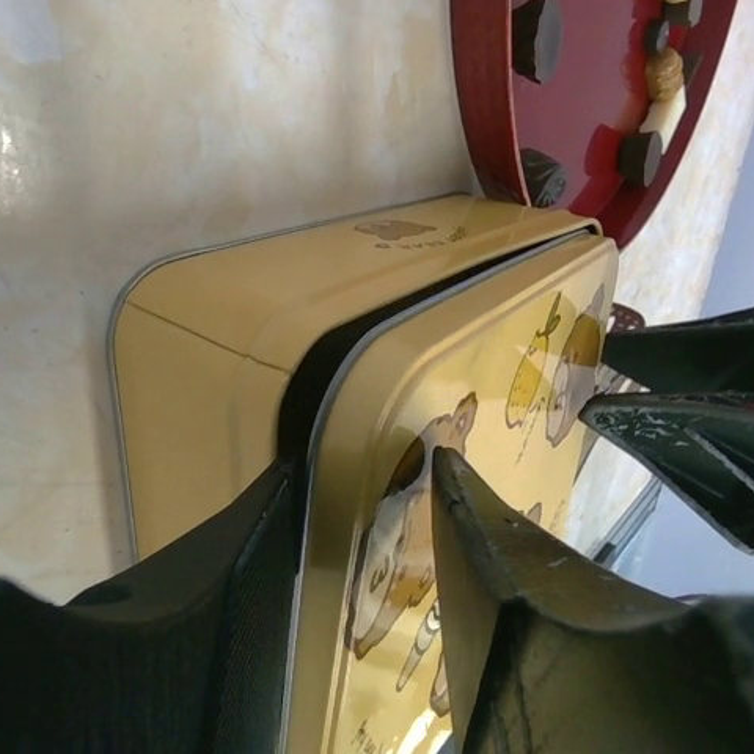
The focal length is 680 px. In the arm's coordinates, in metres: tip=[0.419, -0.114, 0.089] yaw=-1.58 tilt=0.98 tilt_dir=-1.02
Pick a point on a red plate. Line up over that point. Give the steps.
Red plate: at (569, 117)
Going straight down, the gripper lands at: (366, 465)
Error right in the image ≈ 0.243 m
Error up in the image ≈ 0.062 m
Image right, in the arm's axes = (cos(yaw), sin(yaw)) = (cos(-1.58), sin(-1.58)) = (-0.009, -1.000)
Image up, in the arm's axes = (-sin(yaw), cos(yaw)) = (1.000, -0.009)
Move = error right × image right + error up × image up = 0.243 × (-0.009, -1.000) + 0.062 × (1.000, -0.009) = (0.060, -0.244) m
Target = tip + move = (0.419, -0.114) + (0.060, -0.244) = (0.479, -0.358) m
Length of the move = √(0.060² + (-0.244)²) = 0.251 m
Lined up before moving (within 0.02 m)? 0.251 ≥ 0.02, so no
